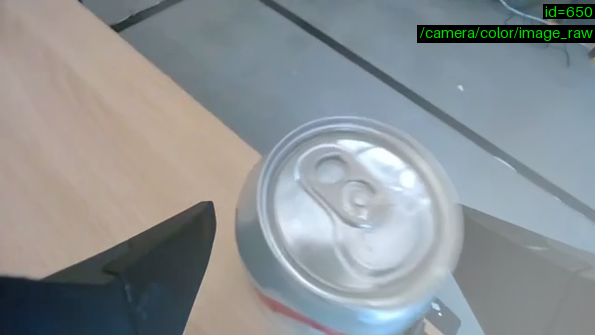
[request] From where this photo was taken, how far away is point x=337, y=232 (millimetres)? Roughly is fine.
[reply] That's 79 mm.
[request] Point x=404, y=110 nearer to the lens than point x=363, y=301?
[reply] Nope
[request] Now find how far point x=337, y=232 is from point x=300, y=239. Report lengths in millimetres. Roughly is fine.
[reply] Around 10 mm, point to point.
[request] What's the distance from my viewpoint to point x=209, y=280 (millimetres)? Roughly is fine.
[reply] 183 mm or so.
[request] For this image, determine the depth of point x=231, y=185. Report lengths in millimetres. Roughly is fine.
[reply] Close to 213 mm.
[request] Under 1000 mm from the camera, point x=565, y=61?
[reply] Nope
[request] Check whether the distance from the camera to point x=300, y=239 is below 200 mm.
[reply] Yep
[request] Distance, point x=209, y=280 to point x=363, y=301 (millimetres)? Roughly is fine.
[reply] The distance is about 135 mm.
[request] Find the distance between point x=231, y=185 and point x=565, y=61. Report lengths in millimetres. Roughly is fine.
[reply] The distance is about 2511 mm.
